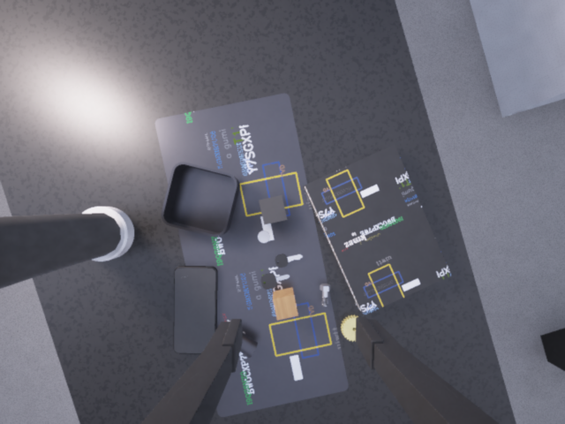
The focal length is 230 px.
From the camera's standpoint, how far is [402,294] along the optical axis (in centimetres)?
38.4

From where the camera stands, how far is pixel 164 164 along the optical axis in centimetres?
39.7

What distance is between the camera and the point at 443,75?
3.646 feet

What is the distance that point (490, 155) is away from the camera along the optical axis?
1.121 metres

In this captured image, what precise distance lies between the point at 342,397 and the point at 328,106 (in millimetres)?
509

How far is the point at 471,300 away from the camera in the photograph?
409mm

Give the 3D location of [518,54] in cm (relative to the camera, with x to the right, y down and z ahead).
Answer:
(99.5, -66.4, 97.7)

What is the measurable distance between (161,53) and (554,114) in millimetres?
1700

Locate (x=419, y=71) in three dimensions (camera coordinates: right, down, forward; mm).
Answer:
(657, -670, 1110)

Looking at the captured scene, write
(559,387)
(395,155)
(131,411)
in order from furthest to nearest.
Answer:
(559,387)
(131,411)
(395,155)

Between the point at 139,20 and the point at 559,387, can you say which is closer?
the point at 139,20

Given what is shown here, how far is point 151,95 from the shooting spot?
39.5cm

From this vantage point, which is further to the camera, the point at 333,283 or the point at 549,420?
the point at 549,420

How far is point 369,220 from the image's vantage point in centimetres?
38.1

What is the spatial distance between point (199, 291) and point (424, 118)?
1.600ft

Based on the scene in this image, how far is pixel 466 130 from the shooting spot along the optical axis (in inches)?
44.00

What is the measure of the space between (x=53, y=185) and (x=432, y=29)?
1.552 metres
